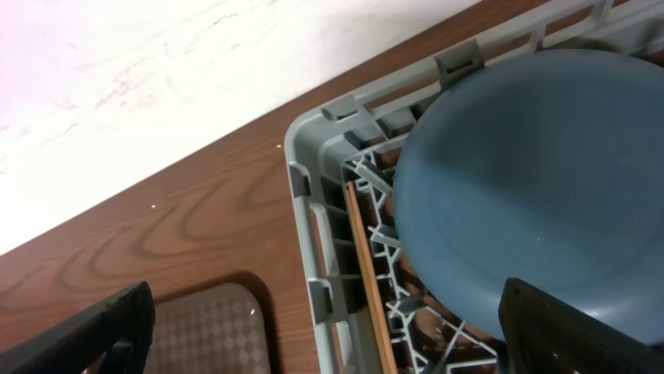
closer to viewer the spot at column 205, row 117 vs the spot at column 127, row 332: the spot at column 127, row 332
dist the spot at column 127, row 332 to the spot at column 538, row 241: 199 millimeters
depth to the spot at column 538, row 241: 188 millimeters
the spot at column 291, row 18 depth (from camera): 314 millimeters
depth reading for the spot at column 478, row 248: 204 millimeters
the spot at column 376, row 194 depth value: 328 millimeters
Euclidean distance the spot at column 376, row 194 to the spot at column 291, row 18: 185 millimeters
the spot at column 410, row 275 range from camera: 303 millimeters
